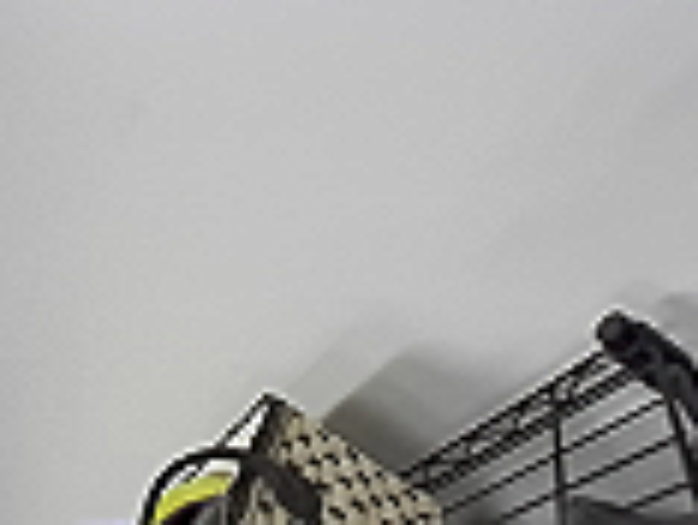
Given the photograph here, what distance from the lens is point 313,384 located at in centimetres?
56.9

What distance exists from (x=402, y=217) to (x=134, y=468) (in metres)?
0.63

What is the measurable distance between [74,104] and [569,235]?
460 mm

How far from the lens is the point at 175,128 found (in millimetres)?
469

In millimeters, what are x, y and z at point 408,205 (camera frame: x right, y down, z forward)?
(49, -47, 436)

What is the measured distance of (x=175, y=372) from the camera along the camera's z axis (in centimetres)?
63.3

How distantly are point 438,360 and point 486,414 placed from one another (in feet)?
0.25

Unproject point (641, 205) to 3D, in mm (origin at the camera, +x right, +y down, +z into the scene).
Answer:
(206, -40, 383)

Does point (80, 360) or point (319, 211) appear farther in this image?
point (80, 360)

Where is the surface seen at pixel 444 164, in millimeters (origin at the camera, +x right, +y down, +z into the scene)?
(74, -77, 415)

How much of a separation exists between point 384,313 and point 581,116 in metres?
0.23

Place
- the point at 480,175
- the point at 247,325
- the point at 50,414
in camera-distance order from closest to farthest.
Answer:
the point at 480,175
the point at 247,325
the point at 50,414

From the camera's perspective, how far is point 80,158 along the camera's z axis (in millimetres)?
515

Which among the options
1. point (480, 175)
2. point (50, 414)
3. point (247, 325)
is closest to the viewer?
point (480, 175)

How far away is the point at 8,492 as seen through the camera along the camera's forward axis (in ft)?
3.18

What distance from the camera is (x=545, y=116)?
38.0 centimetres

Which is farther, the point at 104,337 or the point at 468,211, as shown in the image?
the point at 104,337

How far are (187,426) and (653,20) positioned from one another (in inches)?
25.80

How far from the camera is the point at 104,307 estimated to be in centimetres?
60.5

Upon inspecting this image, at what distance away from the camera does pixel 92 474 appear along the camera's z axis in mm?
835

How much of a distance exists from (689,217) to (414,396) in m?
0.28

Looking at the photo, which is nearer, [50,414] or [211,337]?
[211,337]

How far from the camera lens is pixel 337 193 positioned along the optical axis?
45.3 cm
